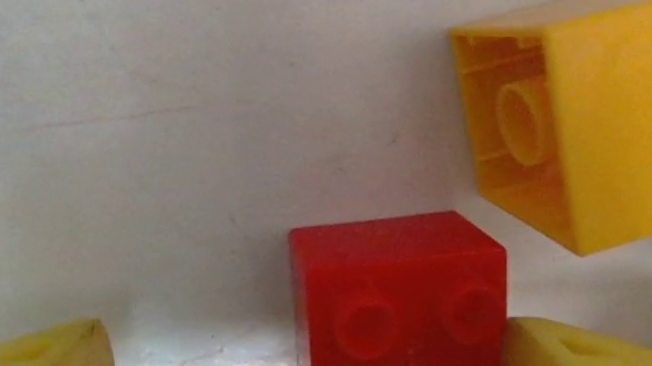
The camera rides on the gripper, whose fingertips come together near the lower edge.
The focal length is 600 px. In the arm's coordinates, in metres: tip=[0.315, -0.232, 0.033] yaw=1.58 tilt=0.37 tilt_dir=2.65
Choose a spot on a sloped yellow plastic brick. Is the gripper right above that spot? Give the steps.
Sloped yellow plastic brick: at (605, 97)
Going straight down, the gripper lands at: (304, 350)
Error right in the picture ≈ 0.036 m
Error up in the picture ≈ 0.040 m
Picture right, in the arm's axes = (cos(yaw), sin(yaw)) = (cos(1.58), sin(1.58)) = (-0.009, 1.000)
Picture up, in the arm's axes = (-sin(yaw), cos(yaw)) = (-1.000, -0.009)
Move = error right × picture right + error up × picture up = 0.036 × (-0.009, 1.000) + 0.040 × (-1.000, -0.009) = (-0.040, 0.036) m
Goal = tip + move = (0.315, -0.232) + (-0.040, 0.036) = (0.275, -0.196) m
Length of the move = √((-0.040)² + 0.036²) = 0.054 m
Lined up (within 0.02 m)? 0.054 ≥ 0.02, so no
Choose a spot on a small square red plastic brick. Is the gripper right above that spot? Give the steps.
Small square red plastic brick: at (397, 296)
Going straight down, the gripper lands at: (304, 350)
Error right in the picture ≈ 0.014 m
Error up in the picture ≈ 0.010 m
Picture right, in the arm's axes = (cos(yaw), sin(yaw)) = (cos(1.58), sin(1.58)) = (-0.009, 1.000)
Picture up, in the arm's axes = (-sin(yaw), cos(yaw)) = (-1.000, -0.009)
Move = error right × picture right + error up × picture up = 0.014 × (-0.009, 1.000) + 0.010 × (-1.000, -0.009) = (-0.010, 0.014) m
Goal = tip + move = (0.315, -0.232) + (-0.010, 0.014) = (0.305, -0.218) m
Length of the move = √((-0.010)² + 0.014²) = 0.017 m
Lined up (within 0.02 m)? 0.017 < 0.02, so yes
